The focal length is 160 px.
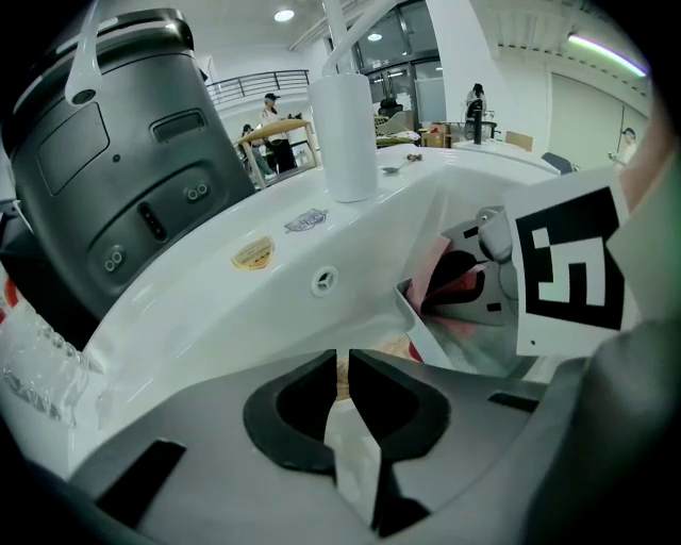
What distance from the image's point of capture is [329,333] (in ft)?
0.528

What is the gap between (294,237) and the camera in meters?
0.128

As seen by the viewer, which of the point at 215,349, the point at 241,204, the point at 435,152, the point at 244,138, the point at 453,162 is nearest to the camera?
the point at 215,349

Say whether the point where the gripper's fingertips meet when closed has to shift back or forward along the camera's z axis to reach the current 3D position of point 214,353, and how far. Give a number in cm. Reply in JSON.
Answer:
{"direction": "back", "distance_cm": 2.2}

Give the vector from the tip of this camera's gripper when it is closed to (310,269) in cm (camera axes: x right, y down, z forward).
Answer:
(-3.2, -5.5, 1.1)

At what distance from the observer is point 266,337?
11.3 centimetres

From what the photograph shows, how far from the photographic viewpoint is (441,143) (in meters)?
2.670

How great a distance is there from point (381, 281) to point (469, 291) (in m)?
0.098

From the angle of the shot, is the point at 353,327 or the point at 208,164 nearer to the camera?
the point at 353,327

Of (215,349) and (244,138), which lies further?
(244,138)

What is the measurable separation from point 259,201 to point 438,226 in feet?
0.961

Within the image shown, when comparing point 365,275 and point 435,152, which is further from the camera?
point 435,152

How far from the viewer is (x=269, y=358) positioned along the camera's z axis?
120 mm

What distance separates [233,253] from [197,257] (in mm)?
45

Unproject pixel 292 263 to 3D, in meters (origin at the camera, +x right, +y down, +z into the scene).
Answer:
(-0.035, -0.006, 0.111)

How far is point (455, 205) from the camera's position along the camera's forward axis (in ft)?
0.793

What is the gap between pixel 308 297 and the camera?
0.421 feet

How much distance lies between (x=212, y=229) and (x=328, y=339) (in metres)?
0.164

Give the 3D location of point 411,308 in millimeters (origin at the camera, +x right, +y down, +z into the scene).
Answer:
(73, 38, 158)

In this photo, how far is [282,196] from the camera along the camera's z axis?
16.3 cm

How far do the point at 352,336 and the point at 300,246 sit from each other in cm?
12.7

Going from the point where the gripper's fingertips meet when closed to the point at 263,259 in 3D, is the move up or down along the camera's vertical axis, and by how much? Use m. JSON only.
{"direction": "up", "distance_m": 0.063}

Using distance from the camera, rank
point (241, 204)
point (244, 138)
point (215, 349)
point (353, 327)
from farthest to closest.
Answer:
point (244, 138) > point (353, 327) > point (241, 204) > point (215, 349)

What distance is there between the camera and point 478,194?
0.204m

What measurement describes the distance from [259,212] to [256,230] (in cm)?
2.2

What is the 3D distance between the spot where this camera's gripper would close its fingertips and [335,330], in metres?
0.059

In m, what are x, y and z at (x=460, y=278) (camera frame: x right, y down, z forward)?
(0.123, 0.007, 0.144)
